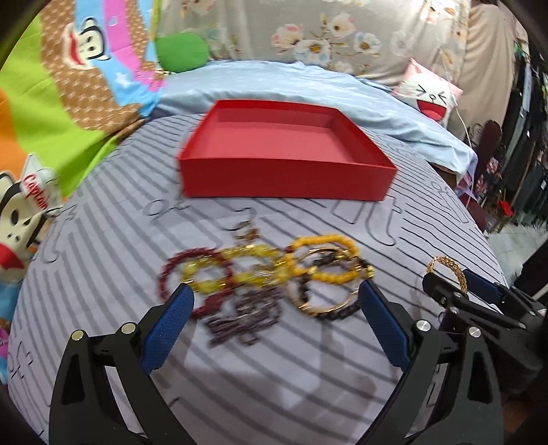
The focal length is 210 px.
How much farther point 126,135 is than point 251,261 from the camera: 185 mm.
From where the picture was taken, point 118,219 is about 188 mm away.
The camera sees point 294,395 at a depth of 103 mm.
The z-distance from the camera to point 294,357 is 123 mm.
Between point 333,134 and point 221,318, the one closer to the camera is point 221,318.
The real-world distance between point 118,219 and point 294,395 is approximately 236 mm.
